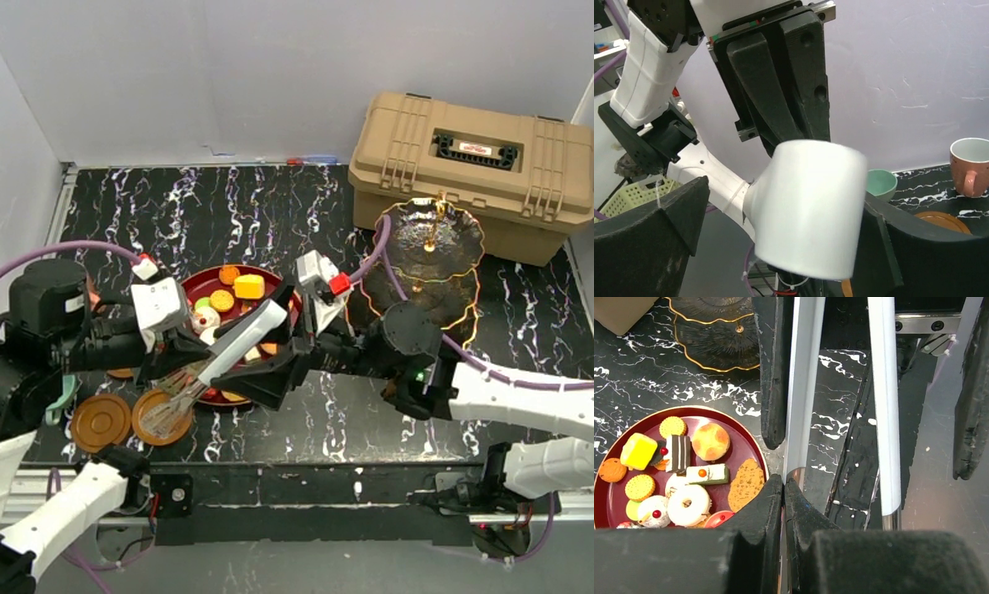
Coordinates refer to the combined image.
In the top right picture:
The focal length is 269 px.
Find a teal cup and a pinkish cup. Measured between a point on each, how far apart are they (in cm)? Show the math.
Teal cup: at (880, 182), depth ≈ 60.2 cm
Pinkish cup: at (975, 164), depth ≈ 48.2 cm
Difference in the image plane ≈ 14.1 cm
Depth difference = 60.2 - 48.2 = 12.0 cm
Total distance = sqrt(difference in the image plane^2 + depth difference^2) = sqrt(14.1^2 + 12.0^2) = 18.5 cm
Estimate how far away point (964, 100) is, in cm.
60.4
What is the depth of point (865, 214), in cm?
9.6
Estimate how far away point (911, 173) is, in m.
0.647
